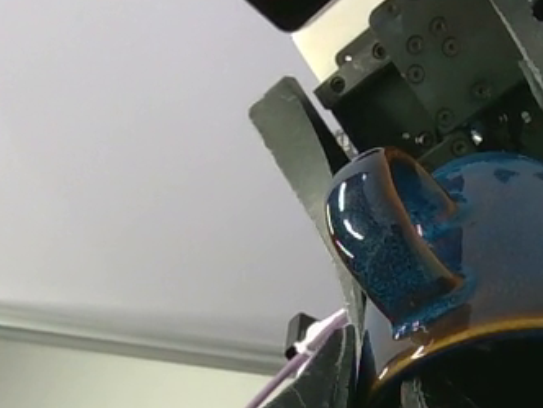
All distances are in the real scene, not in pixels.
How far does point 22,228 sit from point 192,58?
30.9cm

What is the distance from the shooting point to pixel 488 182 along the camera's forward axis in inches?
5.25

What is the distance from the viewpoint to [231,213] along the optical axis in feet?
2.515

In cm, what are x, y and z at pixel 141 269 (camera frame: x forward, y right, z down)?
(82.8, -15.7, 8.2)

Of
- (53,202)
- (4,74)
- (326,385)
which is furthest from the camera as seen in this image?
(53,202)

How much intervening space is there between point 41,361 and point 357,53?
744 millimetres

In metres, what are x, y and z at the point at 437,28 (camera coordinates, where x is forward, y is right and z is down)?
(0.214, 0.056, -0.059)

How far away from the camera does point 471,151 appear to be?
0.215 meters

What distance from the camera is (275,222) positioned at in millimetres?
768

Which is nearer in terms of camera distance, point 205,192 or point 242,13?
point 242,13

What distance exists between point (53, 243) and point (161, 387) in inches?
8.71

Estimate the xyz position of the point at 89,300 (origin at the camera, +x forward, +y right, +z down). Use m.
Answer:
(0.867, -0.230, 0.125)

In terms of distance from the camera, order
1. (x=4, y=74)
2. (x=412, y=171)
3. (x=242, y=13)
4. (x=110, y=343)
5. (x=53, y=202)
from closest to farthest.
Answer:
1. (x=412, y=171)
2. (x=242, y=13)
3. (x=4, y=74)
4. (x=53, y=202)
5. (x=110, y=343)

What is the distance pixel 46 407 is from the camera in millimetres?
807

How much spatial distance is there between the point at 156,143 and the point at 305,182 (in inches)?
20.70

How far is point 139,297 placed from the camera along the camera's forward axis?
85.5cm

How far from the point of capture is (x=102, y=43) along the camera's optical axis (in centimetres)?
66.9

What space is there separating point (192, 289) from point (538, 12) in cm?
70.2

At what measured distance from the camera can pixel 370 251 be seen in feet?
0.352

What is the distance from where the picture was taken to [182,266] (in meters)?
0.818

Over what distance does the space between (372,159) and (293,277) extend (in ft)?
2.313

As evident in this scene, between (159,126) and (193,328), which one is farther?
(193,328)
